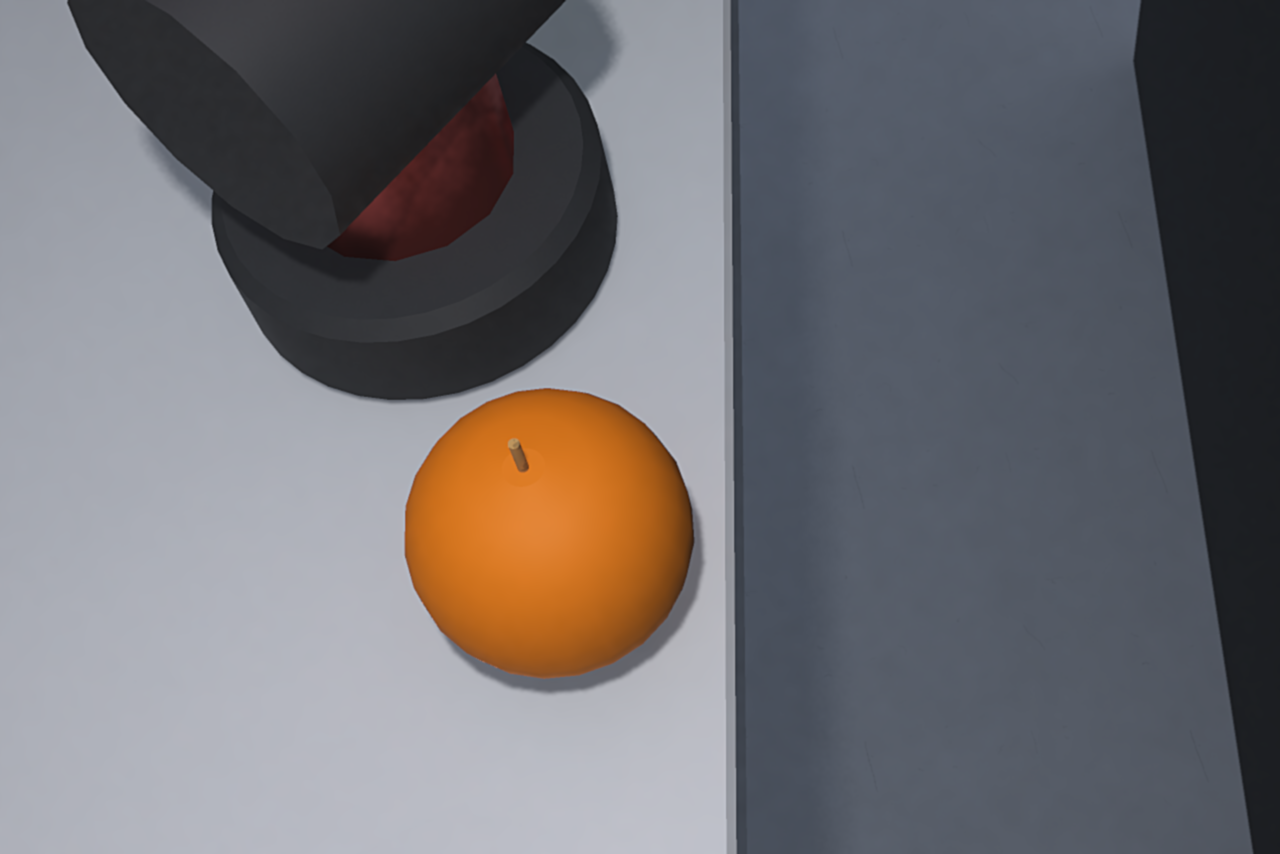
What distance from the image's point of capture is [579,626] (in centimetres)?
39.2

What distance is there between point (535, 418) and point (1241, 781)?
103.1cm

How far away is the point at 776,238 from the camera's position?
1590 mm

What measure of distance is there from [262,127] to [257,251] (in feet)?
0.272

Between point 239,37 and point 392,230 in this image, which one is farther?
point 392,230

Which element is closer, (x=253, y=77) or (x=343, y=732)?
(x=253, y=77)

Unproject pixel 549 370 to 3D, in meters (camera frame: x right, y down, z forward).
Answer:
(-0.023, -0.014, 0.476)

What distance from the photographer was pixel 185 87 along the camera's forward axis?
0.397m

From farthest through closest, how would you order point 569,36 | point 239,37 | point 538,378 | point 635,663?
1. point 569,36
2. point 538,378
3. point 635,663
4. point 239,37

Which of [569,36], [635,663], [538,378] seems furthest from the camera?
[569,36]

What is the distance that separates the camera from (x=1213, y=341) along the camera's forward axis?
1313 mm

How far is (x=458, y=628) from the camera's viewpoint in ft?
1.311

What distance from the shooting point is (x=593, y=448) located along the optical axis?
395mm

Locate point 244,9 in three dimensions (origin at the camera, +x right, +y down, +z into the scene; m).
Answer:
(-0.079, -0.084, 0.373)

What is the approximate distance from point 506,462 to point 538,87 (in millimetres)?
128

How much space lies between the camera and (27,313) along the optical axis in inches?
20.06

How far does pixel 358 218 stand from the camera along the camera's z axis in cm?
44.3

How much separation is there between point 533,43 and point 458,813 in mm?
229

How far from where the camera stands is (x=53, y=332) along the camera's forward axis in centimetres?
50.5

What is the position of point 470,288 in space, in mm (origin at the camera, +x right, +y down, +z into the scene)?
(-41, -33, 449)

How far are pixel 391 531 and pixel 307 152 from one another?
0.113 metres

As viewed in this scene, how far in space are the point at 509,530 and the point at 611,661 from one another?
0.140 feet

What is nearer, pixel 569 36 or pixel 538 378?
pixel 538 378
